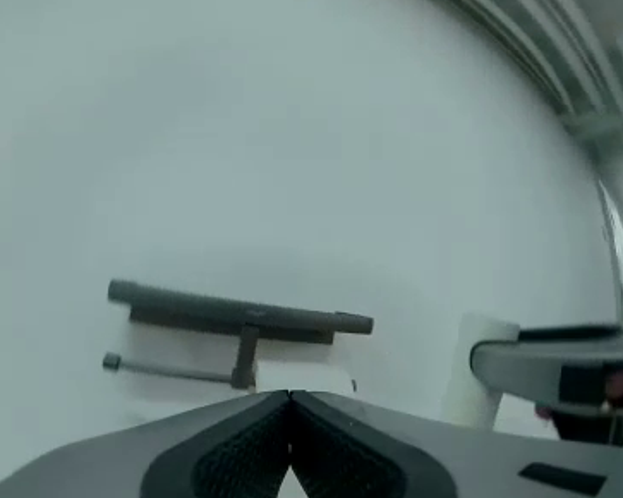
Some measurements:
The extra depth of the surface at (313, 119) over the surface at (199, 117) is 88mm.
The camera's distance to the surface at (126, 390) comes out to 267mm.
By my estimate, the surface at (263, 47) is 495mm from the camera.
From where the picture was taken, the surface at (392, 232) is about 479mm away.
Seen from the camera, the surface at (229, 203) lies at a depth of 377mm.
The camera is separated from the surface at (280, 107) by 465mm.
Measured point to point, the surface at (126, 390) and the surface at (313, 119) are 556mm apart.
